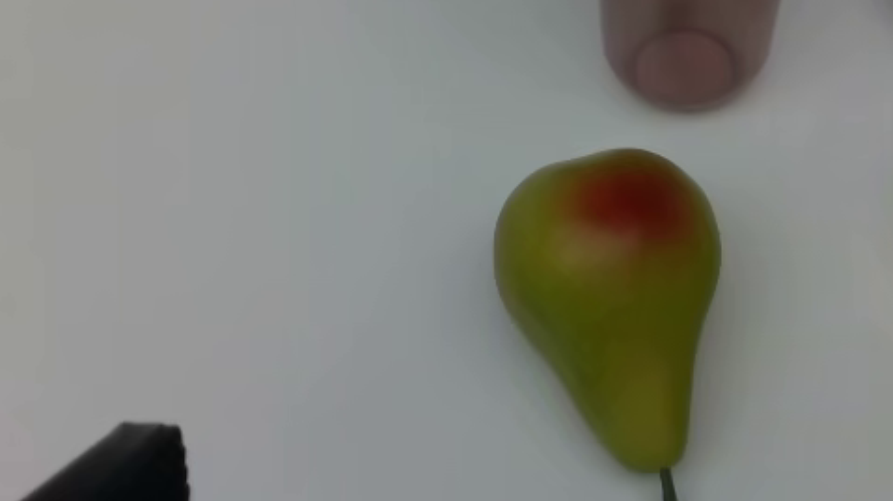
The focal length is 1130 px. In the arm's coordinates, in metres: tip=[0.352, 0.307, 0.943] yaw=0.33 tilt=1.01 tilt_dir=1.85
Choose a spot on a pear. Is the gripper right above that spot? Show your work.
Pear: at (614, 297)
Going straight down, the gripper lands: below the image
Gap right in the image ≈ 0.037 m
Gap up in the image ≈ 0.114 m
Image right, in the arm's axes = (cos(yaw), sin(yaw)) = (cos(0.33), sin(0.33)) = (0.946, 0.324)
Image up, in the arm's axes = (-sin(yaw), cos(yaw)) = (-0.324, 0.946)
Move = gap right × image right + gap up × image up = 0.037 × (0.946, 0.324) + 0.114 × (-0.324, 0.946) = (-0.002, 0.120) m
New position = tip + move = (0.352, 0.307) + (-0.002, 0.120) = (0.350, 0.427) m
Distance to move = √((-0.002)² + 0.120²) = 0.120 m
Lined up (within 0.02 m)? 0.120 ≥ 0.02, so no
